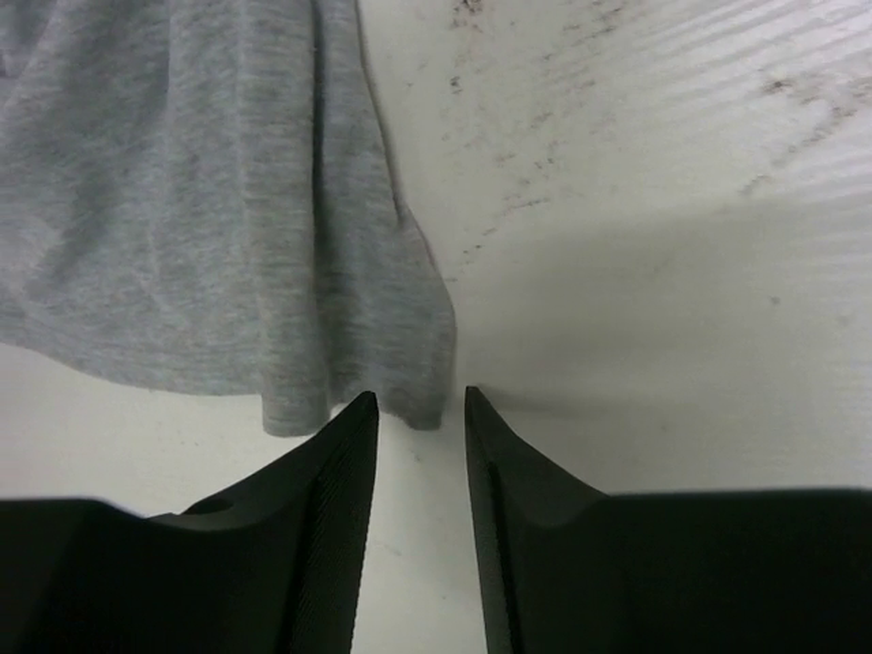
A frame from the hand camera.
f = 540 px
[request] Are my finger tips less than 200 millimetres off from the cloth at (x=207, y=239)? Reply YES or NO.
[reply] YES
